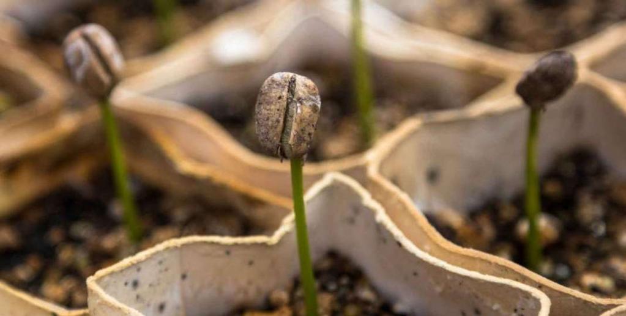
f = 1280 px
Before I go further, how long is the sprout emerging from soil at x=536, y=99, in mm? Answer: ~31 mm
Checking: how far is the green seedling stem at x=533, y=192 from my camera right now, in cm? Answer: ~19.6 cm
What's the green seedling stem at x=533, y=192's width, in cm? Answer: ~0.2 cm
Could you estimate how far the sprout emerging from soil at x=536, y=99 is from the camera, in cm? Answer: ~18.5 cm
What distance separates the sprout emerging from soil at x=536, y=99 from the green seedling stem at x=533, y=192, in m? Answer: ~0.017 m
